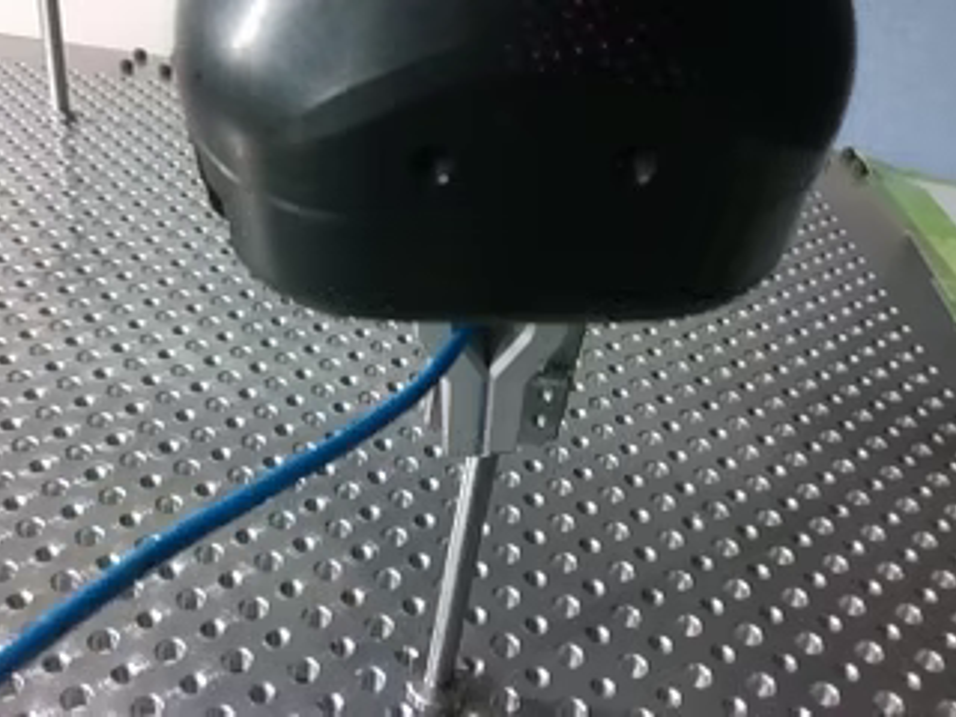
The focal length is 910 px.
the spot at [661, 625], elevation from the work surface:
0.0 in
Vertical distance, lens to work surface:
9.0 in
